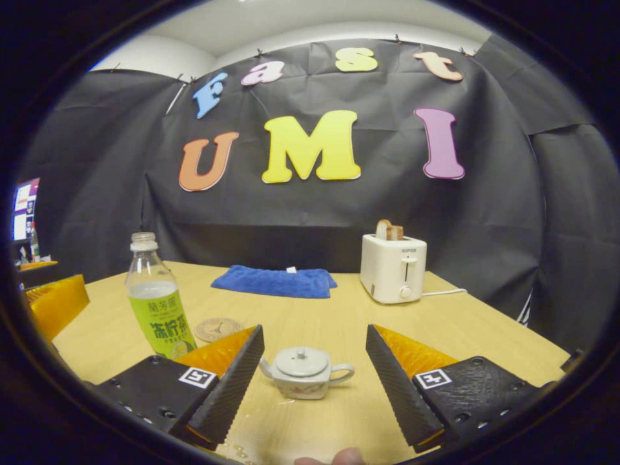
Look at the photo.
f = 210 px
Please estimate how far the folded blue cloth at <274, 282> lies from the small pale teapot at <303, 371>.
436 mm
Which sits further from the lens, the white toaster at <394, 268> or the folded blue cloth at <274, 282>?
the folded blue cloth
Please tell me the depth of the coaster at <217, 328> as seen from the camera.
307 mm
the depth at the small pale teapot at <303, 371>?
151 mm
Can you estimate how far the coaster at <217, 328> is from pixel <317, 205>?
541 mm
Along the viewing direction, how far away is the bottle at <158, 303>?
141 mm
